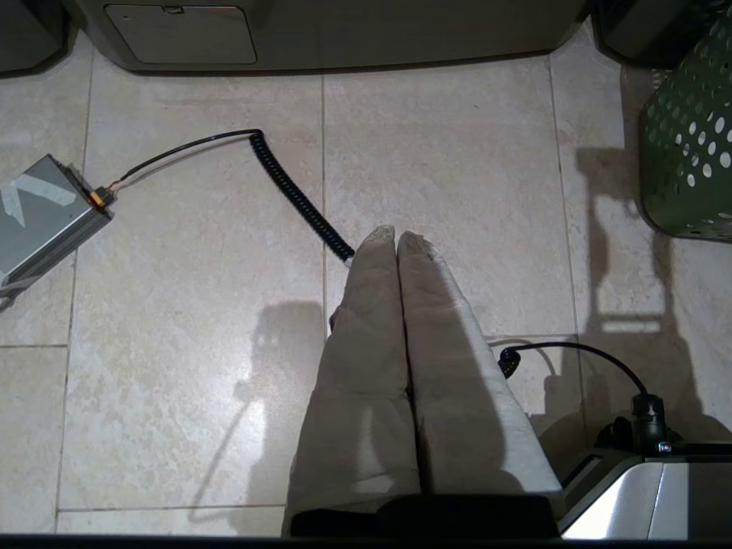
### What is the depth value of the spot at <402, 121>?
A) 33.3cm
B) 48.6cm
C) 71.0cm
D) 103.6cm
C) 71.0cm

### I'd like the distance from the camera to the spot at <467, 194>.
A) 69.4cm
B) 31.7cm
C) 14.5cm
A) 69.4cm

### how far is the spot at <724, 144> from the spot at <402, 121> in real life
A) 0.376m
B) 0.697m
A) 0.376m

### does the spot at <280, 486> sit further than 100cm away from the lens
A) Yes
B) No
B) No

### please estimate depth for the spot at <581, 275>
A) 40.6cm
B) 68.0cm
B) 68.0cm

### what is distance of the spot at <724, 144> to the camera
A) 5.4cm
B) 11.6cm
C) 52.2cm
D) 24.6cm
C) 52.2cm

